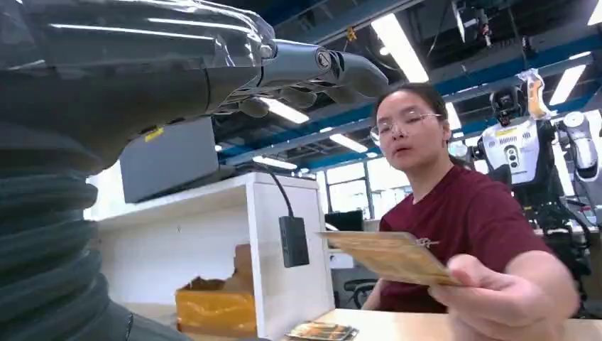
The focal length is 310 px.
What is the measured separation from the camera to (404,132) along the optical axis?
677 millimetres

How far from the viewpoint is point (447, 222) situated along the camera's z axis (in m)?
0.63

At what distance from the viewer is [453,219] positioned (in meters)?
0.62

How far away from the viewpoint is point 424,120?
2.204ft

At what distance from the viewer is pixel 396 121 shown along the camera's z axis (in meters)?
0.69

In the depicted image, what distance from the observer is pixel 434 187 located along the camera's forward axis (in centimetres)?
69.8

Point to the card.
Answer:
(389, 257)

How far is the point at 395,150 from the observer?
69.8 cm

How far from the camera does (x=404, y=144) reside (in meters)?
0.68
